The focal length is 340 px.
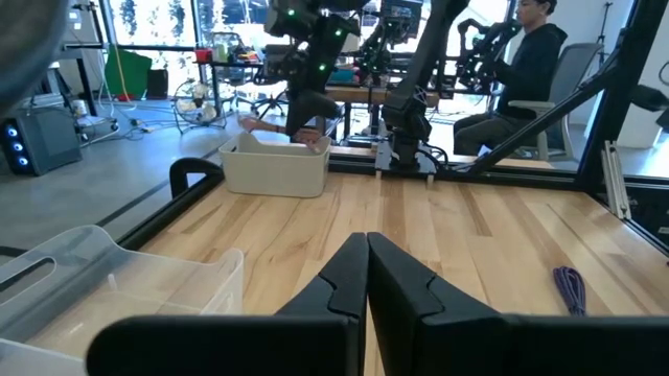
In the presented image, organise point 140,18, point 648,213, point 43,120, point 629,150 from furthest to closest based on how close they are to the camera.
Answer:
point 140,18
point 629,150
point 43,120
point 648,213

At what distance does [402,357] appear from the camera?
6.8 centimetres

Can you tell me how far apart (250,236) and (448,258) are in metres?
0.28

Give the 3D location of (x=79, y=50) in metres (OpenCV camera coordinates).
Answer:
(-2.674, -1.469, 3.483)

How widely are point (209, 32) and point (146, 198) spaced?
2329 millimetres

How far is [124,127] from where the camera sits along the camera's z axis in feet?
12.24

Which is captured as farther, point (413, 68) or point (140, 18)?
point (140, 18)

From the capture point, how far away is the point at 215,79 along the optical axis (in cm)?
365.4

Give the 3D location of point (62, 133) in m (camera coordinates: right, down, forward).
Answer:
(-2.329, -0.497, 2.838)

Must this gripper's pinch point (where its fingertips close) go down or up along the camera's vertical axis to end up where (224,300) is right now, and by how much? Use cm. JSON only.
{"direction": "down", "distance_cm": 7.3}

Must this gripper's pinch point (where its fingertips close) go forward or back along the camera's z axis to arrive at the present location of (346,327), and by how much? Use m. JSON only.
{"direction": "back", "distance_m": 0.074}

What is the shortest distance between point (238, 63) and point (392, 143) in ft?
10.52

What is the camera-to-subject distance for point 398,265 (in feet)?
0.26

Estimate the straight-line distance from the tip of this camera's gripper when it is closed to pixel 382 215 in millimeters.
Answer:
465

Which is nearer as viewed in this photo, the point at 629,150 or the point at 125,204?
the point at 125,204

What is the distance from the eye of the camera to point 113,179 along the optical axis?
2.67 metres

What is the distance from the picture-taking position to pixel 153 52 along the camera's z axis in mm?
3896

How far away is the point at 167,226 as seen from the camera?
518mm

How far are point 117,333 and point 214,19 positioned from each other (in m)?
4.42

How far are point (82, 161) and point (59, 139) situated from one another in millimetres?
266

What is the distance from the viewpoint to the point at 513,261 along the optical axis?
18.06 inches

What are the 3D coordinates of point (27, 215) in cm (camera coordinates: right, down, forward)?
(-195.3, 15.1, 211.5)

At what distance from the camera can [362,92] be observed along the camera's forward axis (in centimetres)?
185.2

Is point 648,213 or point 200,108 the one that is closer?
point 648,213

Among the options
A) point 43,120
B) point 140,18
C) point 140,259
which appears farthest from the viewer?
point 140,18

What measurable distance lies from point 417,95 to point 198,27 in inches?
155.39

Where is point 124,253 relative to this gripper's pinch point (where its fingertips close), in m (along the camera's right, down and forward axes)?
(-0.238, 0.047, 0.251)
